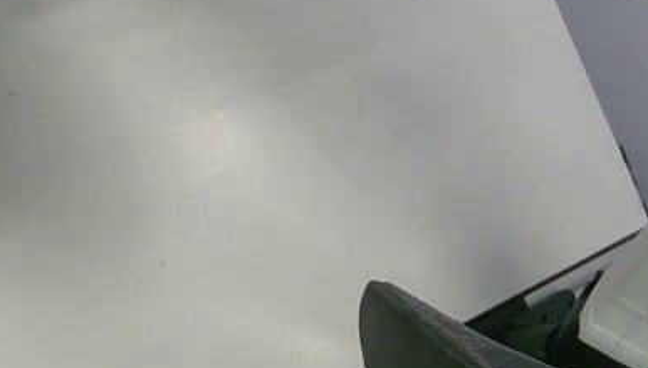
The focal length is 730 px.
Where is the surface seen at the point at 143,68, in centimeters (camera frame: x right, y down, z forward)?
(-14.5, -9.4, 57.5)

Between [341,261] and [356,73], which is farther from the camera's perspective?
[356,73]

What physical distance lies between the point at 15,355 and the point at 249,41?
325 millimetres

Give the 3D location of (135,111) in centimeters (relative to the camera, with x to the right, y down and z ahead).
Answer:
(-14.9, -5.7, 56.3)

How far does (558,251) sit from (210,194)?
14.66 inches

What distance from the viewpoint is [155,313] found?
1.753 ft

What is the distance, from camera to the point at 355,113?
26.62 inches

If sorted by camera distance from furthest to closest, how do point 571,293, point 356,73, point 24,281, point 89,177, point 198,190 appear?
point 571,293 → point 356,73 → point 198,190 → point 89,177 → point 24,281

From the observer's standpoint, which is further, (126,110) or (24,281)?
(126,110)

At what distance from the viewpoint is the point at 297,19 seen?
666mm

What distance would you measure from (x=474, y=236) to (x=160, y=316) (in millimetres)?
320

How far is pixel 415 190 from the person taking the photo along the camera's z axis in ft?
2.271

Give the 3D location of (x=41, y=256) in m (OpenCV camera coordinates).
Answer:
(-0.203, 0.052, 0.497)

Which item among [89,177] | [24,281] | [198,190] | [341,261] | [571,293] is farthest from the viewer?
[571,293]

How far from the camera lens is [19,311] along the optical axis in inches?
18.93

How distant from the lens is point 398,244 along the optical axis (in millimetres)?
669

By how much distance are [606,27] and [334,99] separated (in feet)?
1.212

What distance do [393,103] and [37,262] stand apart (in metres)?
0.361

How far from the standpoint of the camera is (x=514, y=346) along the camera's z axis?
686 mm

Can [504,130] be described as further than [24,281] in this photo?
Yes

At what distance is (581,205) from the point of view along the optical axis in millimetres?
802

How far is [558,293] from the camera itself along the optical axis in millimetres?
755

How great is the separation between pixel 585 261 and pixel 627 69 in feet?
0.738
